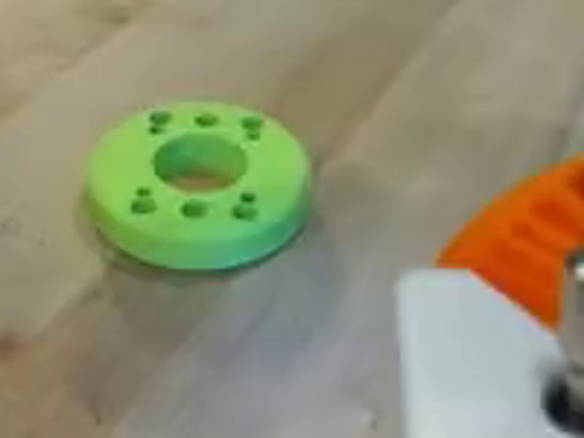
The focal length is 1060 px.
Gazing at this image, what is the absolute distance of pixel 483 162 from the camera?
1.540 feet

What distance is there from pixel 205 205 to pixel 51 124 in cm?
10.5

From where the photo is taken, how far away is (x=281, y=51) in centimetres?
52.9

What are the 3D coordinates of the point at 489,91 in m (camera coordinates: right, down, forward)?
(0.097, -0.062, 0.512)

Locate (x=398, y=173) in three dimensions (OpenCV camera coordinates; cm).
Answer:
(4.7, -2.0, 46.0)

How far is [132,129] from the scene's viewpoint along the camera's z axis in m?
0.441

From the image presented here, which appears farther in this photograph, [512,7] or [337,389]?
[512,7]

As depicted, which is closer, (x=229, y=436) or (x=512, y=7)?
(x=229, y=436)

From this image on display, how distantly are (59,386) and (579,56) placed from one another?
1.049ft

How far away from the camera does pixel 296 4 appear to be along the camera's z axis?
565mm

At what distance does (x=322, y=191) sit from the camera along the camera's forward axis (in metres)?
0.449

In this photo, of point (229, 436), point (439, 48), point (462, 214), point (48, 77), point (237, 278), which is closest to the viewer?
point (229, 436)

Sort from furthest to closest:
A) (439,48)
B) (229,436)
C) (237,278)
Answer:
1. (439,48)
2. (237,278)
3. (229,436)

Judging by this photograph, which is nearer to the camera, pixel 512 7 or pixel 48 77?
pixel 48 77

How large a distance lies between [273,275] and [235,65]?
14.7 centimetres

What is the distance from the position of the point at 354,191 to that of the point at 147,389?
0.134 meters

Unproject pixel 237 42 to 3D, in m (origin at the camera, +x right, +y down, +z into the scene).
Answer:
(-0.027, -0.089, 0.534)

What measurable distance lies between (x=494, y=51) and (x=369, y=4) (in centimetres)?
7.5

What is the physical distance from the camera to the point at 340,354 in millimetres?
380

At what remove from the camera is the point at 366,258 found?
1.375 ft

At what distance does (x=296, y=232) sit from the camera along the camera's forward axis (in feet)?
1.400

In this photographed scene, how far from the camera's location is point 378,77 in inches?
20.29

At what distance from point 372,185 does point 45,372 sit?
0.159 metres
